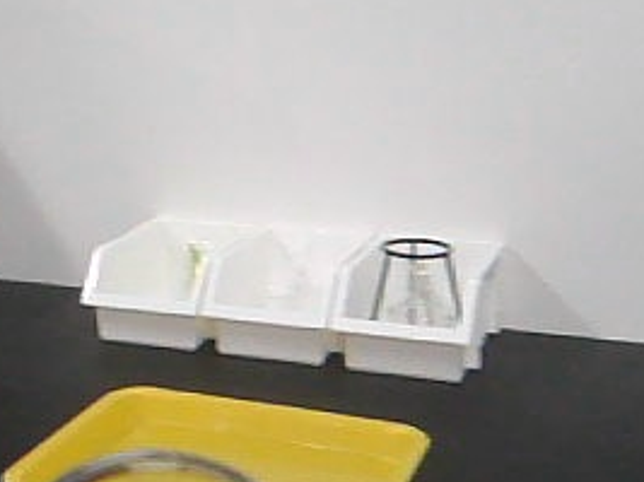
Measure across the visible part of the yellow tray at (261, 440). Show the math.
True span ≈ 35.6 cm
Opposite edges: (41, 442), (427, 439)
Span in pixels = √((427 - 41)² + (442 - 439)²) = 386 px
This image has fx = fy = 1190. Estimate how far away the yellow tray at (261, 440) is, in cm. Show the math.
Depth = focal length · true span / span in pixels = 1190 · 35.6 / 386 = 109.8 cm
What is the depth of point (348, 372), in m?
1.36
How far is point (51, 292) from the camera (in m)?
1.71
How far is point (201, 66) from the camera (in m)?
1.57
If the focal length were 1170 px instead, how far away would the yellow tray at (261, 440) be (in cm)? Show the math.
Depth = focal length · true span / span in pixels = 1170 · 35.6 / 386 = 107.9 cm
